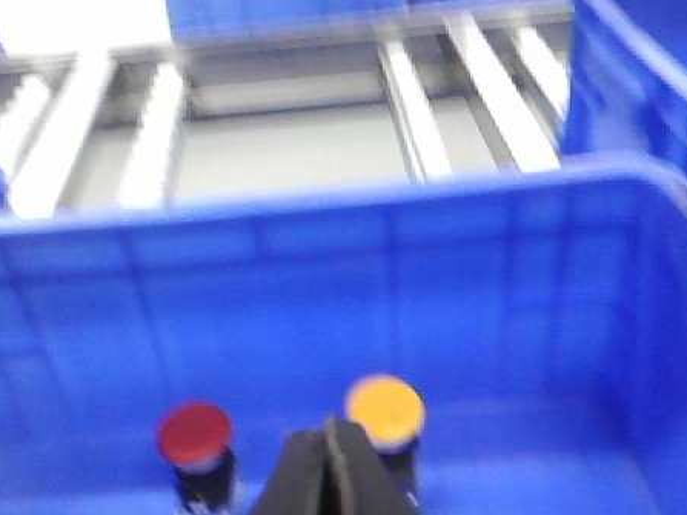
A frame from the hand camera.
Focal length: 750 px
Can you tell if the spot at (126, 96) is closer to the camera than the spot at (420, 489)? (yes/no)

No

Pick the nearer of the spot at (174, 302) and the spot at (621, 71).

The spot at (174, 302)

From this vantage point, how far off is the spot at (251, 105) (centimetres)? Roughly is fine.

Approximately 103 centimeters

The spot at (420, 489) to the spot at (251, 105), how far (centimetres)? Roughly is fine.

Approximately 71 centimeters

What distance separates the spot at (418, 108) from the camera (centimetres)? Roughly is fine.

Approximately 89 centimeters

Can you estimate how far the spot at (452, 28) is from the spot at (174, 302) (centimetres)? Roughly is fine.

Approximately 74 centimeters

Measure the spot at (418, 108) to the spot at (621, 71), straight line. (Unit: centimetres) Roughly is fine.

Approximately 35 centimeters

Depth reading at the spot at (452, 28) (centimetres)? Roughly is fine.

Approximately 104 centimeters

